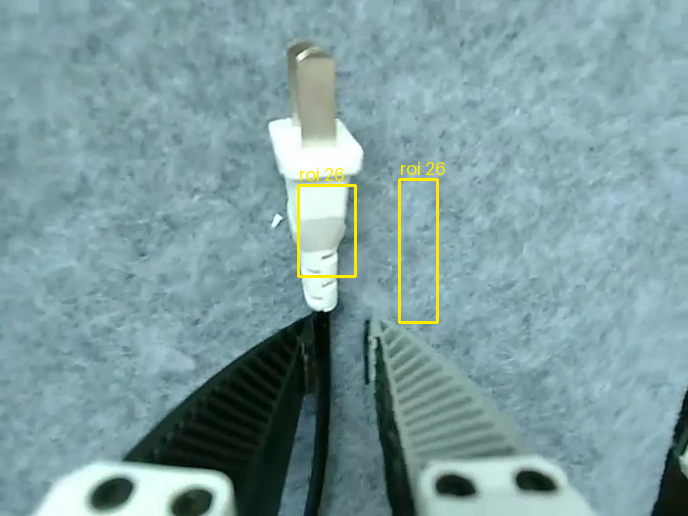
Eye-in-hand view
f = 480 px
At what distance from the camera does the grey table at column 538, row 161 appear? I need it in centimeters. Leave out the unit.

11.1

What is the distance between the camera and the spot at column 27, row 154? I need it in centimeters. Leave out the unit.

9.6

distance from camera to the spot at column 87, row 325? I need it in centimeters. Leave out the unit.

11.5

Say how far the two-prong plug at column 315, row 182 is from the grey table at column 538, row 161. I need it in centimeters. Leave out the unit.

5.6

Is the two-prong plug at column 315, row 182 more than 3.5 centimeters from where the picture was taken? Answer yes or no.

yes

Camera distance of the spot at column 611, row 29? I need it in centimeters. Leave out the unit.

10.0

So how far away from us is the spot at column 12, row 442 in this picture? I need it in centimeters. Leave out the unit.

12.7

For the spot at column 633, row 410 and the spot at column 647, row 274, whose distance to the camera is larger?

spot at column 633, row 410

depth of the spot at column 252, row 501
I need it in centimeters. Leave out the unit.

7.8

